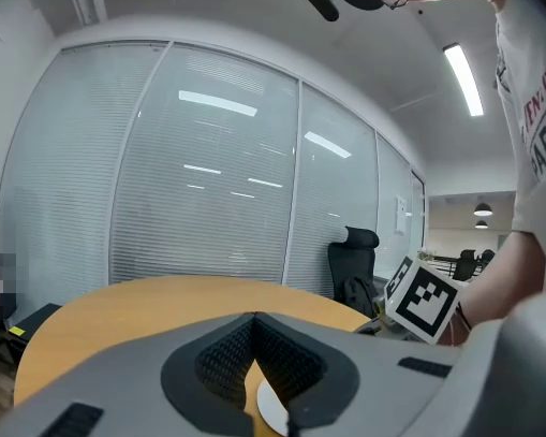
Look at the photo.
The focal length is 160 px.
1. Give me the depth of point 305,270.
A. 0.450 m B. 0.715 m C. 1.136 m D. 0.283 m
C
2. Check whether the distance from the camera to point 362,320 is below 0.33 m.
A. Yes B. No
B
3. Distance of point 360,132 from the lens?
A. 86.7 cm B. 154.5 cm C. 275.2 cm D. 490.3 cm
B
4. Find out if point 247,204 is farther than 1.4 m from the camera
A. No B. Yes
A
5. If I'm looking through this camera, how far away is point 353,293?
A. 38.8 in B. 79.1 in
A
